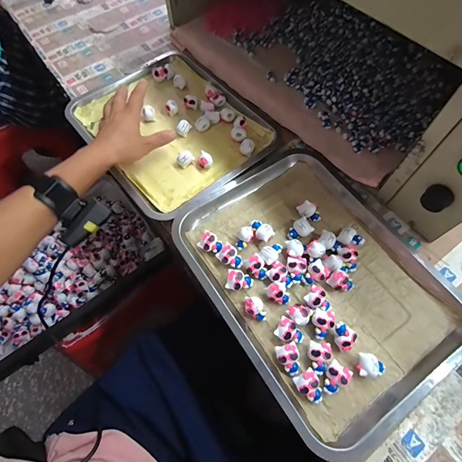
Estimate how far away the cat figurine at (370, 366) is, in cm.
35.3
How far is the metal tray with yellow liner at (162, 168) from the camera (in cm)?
52.2
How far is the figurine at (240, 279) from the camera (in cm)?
38.8
